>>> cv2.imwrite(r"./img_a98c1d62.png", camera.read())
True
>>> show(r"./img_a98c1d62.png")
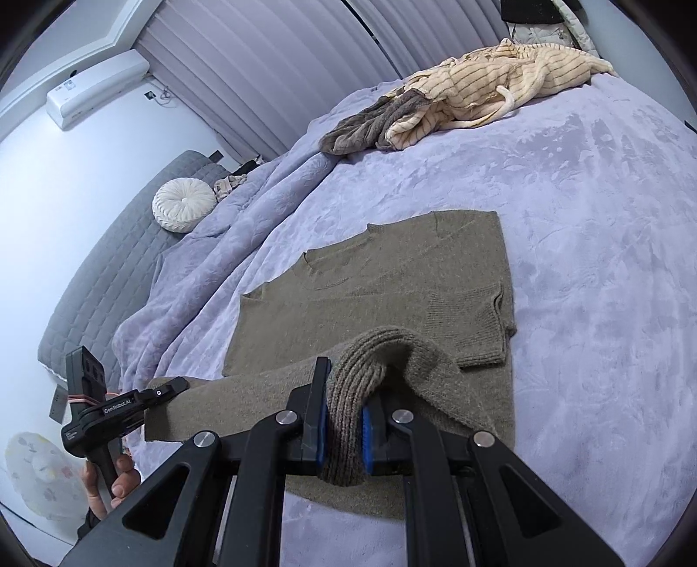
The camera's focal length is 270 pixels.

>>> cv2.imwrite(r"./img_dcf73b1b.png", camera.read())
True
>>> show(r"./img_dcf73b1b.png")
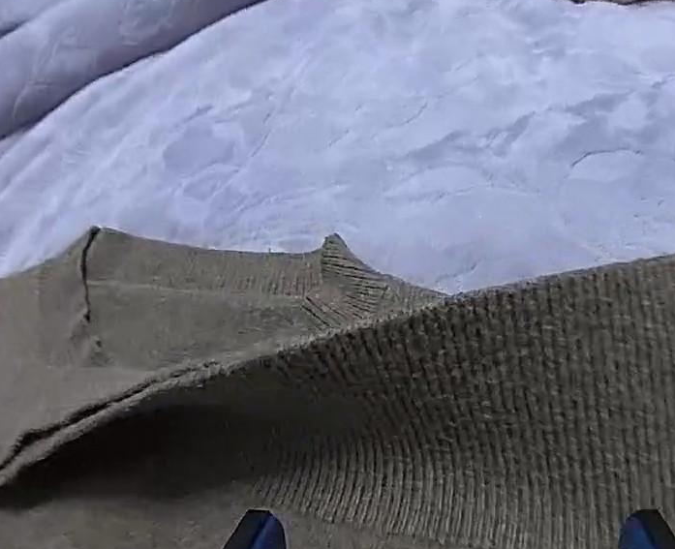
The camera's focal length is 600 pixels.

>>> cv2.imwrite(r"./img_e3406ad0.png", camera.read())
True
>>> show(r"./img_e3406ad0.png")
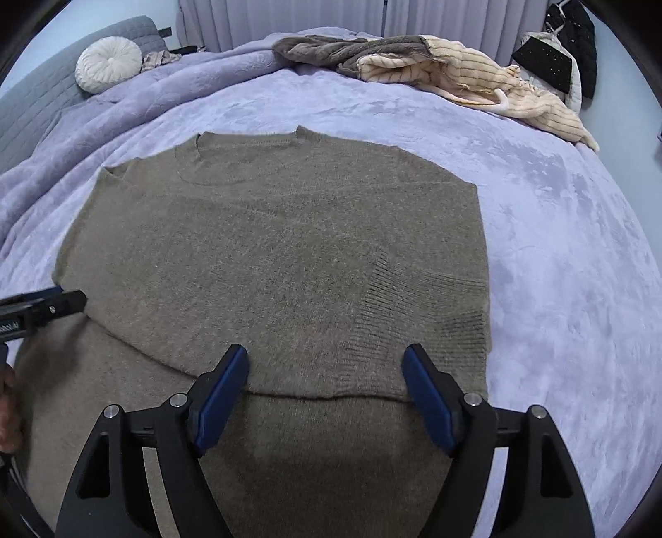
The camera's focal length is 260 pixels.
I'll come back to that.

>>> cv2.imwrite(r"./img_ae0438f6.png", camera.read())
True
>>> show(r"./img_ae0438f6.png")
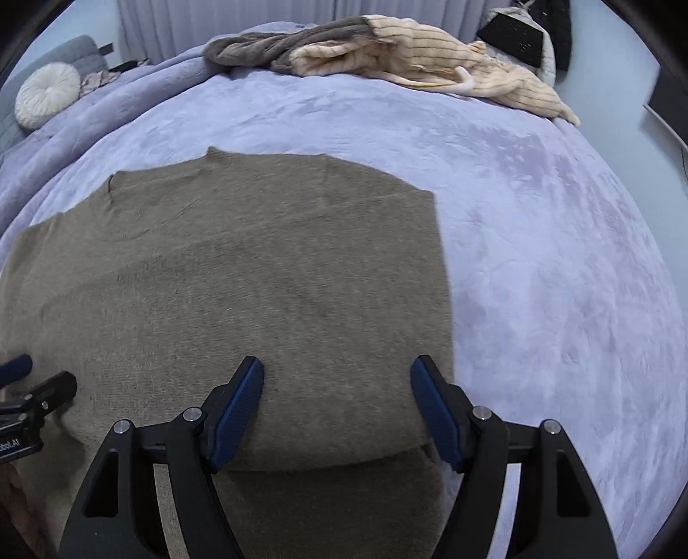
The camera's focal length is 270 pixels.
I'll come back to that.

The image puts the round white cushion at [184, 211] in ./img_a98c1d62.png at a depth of 118.2 cm.
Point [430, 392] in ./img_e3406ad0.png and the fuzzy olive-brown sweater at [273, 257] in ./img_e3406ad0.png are 12.0 cm apart.
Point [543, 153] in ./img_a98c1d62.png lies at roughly 25.9 cm from the camera.
